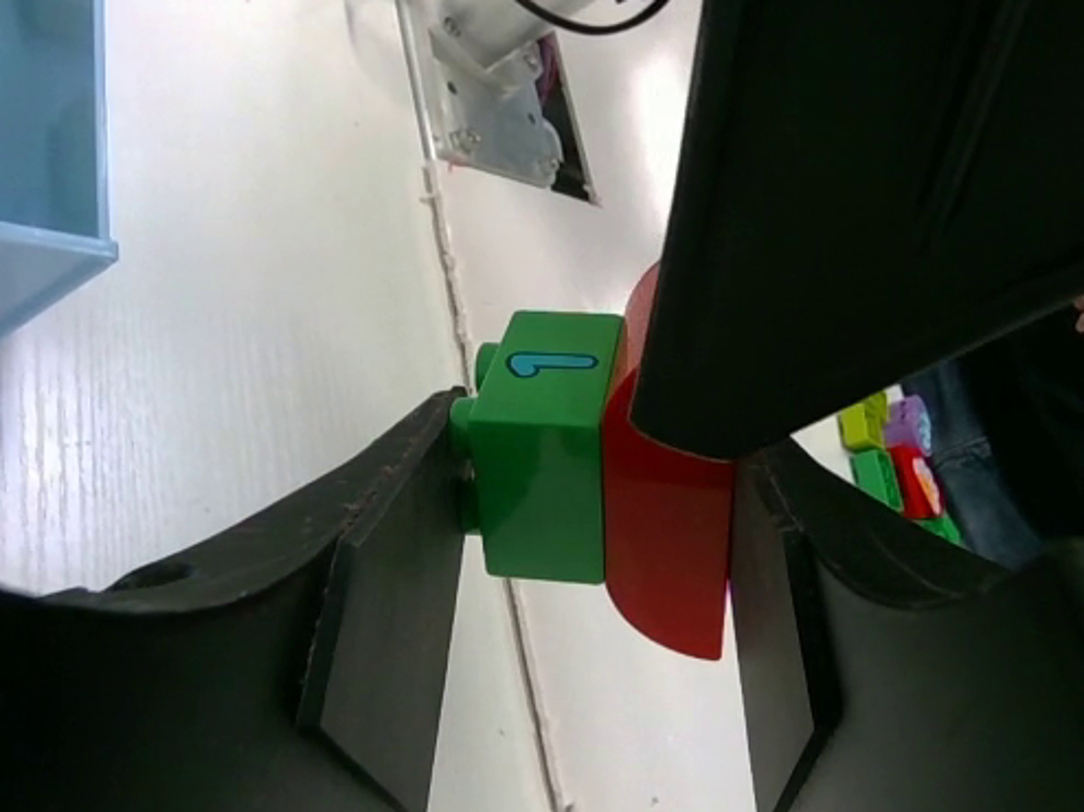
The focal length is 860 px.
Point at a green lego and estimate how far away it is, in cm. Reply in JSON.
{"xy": [527, 433], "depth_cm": 12.3}
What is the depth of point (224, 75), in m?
0.324
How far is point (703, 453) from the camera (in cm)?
9.5
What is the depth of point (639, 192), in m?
0.559
